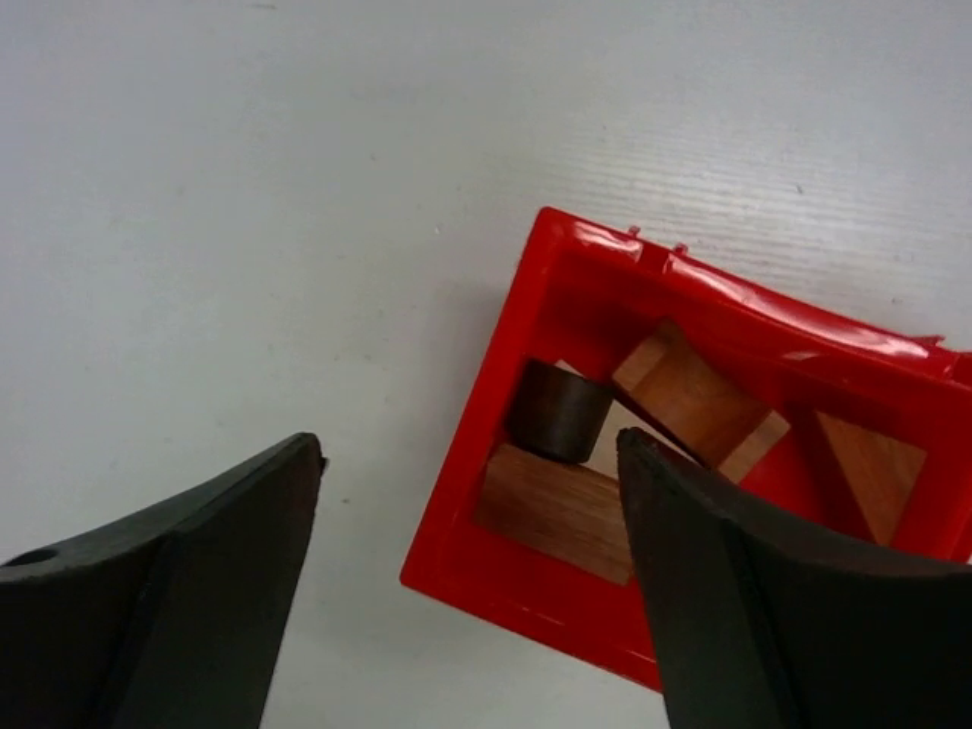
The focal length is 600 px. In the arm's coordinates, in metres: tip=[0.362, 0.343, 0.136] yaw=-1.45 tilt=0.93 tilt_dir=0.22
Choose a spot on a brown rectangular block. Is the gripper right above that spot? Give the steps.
Brown rectangular block: pixel (555, 514)
Spot straight below the gripper: (484, 438)
Gap right in the image ≈ 0.020 m
Gap up in the image ≈ -0.029 m
Image right, in the arm's axes = (cos(yaw), sin(yaw)) = (cos(-1.45), sin(-1.45)) = (0.121, -0.993)
Image up, in the arm's axes = (-sin(yaw), cos(yaw)) = (0.993, 0.121)
Move = gap right · image right + gap up · image up = 0.020 · (0.121, -0.993) + (-0.029) · (0.993, 0.121) = (-0.026, -0.023) m
Goal = tip + move = (0.362, 0.343) + (-0.026, -0.023) = (0.336, 0.320) m
Length of the move = √((-0.026)² + (-0.023)²) = 0.035 m
Lined up (within 0.02 m)? 0.035 ≥ 0.02, so no
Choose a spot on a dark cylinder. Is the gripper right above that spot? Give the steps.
Dark cylinder: pixel (556, 413)
Spot straight below the gripper: (484, 438)
Gap right in the image ≈ 0.020 m
Gap up in the image ≈ 0.006 m
Image right, in the arm's axes = (cos(yaw), sin(yaw)) = (cos(-1.45), sin(-1.45)) = (0.121, -0.993)
Image up, in the arm's axes = (-sin(yaw), cos(yaw)) = (0.993, 0.121)
Move = gap right · image right + gap up · image up = 0.020 · (0.121, -0.993) + 0.006 · (0.993, 0.121) = (0.008, -0.019) m
Goal = tip + move = (0.362, 0.343) + (0.008, -0.019) = (0.370, 0.324) m
Length of the move = √(0.008² + (-0.019)²) = 0.021 m
Lined up (within 0.02 m)? 0.021 ≥ 0.02, so no
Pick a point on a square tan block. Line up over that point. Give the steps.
Square tan block: pixel (691, 398)
Spot straight below the gripper: (484, 438)
Gap right in the image ≈ 0.069 m
Gap up in the image ≈ 0.011 m
Image right, in the arm's axes = (cos(yaw), sin(yaw)) = (cos(-1.45), sin(-1.45)) = (0.121, -0.993)
Image up, in the arm's axes = (-sin(yaw), cos(yaw)) = (0.993, 0.121)
Move = gap right · image right + gap up · image up = 0.069 · (0.121, -0.993) + 0.011 · (0.993, 0.121) = (0.019, -0.067) m
Goal = tip + move = (0.362, 0.343) + (0.019, -0.067) = (0.381, 0.276) m
Length of the move = √(0.019² + (-0.067)²) = 0.070 m
Lined up to begin with (within 0.02 m)? 0.070 ≥ 0.02, so no
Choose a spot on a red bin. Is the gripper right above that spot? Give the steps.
Red bin: pixel (456, 565)
Spot straight below the gripper: (484, 438)
Gap right in the image ≈ -0.011 m
Gap up in the image ≈ -0.041 m
Image right, in the arm's axes = (cos(yaw), sin(yaw)) = (cos(-1.45), sin(-1.45)) = (0.121, -0.993)
Image up, in the arm's axes = (-sin(yaw), cos(yaw)) = (0.993, 0.121)
Move = gap right · image right + gap up · image up = -0.011 · (0.121, -0.993) + (-0.041) · (0.993, 0.121) = (-0.042, 0.006) m
Goal = tip + move = (0.362, 0.343) + (-0.042, 0.006) = (0.320, 0.349) m
Length of the move = √((-0.042)² + 0.006²) = 0.042 m
Lined up (within 0.02 m)? 0.042 ≥ 0.02, so no
